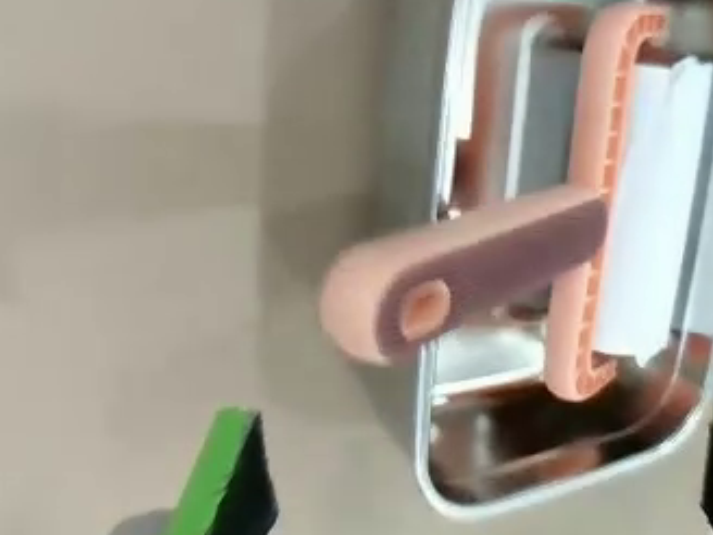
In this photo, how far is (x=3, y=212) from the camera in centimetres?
20.7

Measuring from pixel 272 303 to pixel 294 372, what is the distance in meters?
0.027

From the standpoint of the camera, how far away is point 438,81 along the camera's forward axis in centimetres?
19.2

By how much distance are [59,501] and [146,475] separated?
0.031 meters

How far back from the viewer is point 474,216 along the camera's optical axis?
187 millimetres

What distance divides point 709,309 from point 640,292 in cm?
3.3

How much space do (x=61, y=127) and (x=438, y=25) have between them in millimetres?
106

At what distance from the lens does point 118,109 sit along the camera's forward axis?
21.1cm

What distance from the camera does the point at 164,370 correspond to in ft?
0.796

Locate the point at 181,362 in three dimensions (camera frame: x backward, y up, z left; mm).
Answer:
(-244, -30, 55)

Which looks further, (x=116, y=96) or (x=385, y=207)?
(x=385, y=207)

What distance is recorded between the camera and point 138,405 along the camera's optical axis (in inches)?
9.53

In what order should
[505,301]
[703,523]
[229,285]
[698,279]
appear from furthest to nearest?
1. [703,523]
2. [698,279]
3. [229,285]
4. [505,301]

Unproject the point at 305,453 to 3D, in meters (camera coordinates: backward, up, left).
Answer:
(-0.275, -0.066, 0.019)

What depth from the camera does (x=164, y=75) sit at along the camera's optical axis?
8.40 inches

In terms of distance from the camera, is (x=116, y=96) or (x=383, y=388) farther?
(x=383, y=388)

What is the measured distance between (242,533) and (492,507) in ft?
0.436

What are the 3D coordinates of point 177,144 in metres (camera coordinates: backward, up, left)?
(-0.222, 0.034, 0.052)

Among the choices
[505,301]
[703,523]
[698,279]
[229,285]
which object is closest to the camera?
[505,301]

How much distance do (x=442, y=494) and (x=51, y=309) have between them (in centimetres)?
12.8

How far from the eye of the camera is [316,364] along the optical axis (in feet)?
0.868

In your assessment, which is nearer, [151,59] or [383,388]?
[151,59]

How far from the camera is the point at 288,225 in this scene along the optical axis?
0.244 meters
